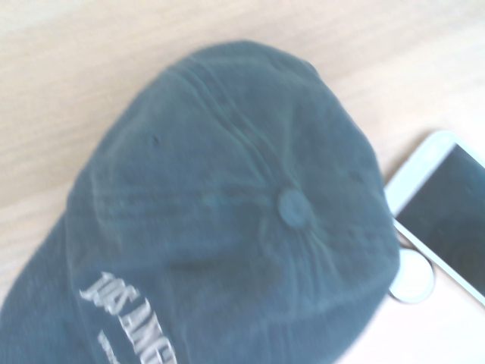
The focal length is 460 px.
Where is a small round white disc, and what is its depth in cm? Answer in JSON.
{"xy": [412, 277], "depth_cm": 29.3}
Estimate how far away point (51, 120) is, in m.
0.321
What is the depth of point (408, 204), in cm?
29.4
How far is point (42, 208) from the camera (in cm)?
32.0
